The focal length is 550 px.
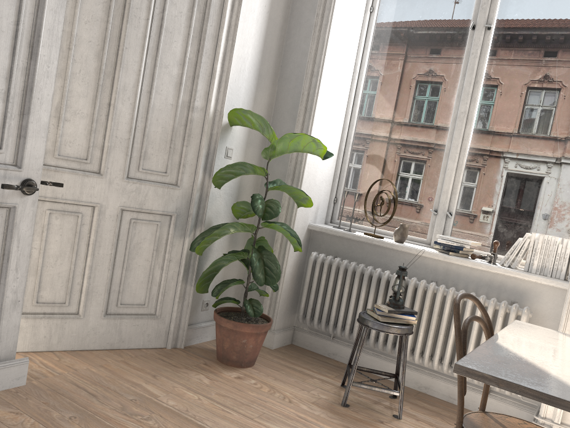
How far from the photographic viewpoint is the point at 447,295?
11.3 feet

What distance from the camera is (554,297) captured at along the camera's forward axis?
3.29 m

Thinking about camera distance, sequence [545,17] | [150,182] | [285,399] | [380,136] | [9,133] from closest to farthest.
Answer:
[9,133] → [285,399] → [150,182] → [545,17] → [380,136]

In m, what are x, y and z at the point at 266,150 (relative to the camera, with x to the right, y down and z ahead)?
(-0.12, -0.40, 3.49)

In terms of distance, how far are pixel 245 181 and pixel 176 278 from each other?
2.87 ft

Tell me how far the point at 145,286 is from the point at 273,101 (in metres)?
1.65

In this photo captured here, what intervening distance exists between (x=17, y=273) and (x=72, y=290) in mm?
631

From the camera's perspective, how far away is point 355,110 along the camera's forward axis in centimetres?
427

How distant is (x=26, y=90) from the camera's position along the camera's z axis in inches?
98.1

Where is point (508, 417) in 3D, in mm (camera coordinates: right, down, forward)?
(911, 829, 2223)

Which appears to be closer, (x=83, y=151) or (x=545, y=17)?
(x=83, y=151)

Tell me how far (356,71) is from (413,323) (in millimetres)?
2027

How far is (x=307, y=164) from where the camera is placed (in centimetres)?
393

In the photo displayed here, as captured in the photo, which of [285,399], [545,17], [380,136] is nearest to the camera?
[285,399]

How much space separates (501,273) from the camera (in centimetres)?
339

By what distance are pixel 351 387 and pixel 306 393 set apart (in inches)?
15.0

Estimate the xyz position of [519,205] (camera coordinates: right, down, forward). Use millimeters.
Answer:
(1551, -52, 3633)

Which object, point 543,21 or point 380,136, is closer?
point 543,21

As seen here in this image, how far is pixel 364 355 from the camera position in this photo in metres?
3.89

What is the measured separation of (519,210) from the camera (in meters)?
3.63

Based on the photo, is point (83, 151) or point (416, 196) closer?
point (83, 151)

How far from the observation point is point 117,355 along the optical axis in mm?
3309

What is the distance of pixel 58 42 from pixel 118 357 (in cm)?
182
